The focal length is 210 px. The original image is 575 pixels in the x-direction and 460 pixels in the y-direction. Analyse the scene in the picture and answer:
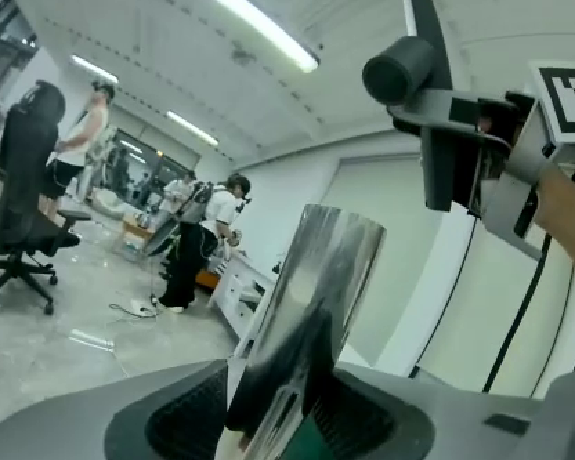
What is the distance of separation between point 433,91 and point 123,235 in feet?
12.219

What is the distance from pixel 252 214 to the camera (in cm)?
367.4

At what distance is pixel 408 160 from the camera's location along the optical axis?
6.947ft

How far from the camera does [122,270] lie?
1884 mm

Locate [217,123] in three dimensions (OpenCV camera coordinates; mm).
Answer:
(-1425, -2287, 4112)

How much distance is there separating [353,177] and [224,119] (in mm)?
3014

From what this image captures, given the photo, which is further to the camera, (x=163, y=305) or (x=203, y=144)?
(x=203, y=144)

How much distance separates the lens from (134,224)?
252.2cm

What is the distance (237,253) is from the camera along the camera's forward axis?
2.328m

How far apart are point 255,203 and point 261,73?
2.108m

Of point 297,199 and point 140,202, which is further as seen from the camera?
point 140,202

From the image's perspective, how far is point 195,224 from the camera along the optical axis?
1.776 metres

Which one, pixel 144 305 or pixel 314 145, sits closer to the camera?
pixel 144 305

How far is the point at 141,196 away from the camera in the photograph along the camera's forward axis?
406.4cm

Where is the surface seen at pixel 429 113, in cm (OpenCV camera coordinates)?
(11.2, -9.4, 14.3)

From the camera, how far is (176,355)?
3.736 ft

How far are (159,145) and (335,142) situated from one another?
12.497 feet
